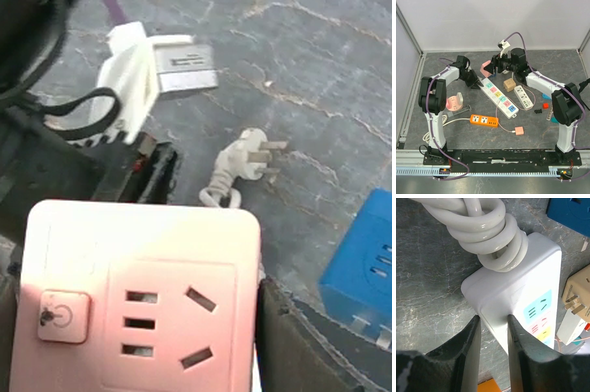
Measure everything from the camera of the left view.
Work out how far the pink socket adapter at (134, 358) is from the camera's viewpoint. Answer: 13.1 centimeters.
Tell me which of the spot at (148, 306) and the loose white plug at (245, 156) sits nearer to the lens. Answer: The spot at (148, 306).
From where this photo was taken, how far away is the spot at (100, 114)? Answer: 28.8 centimeters.
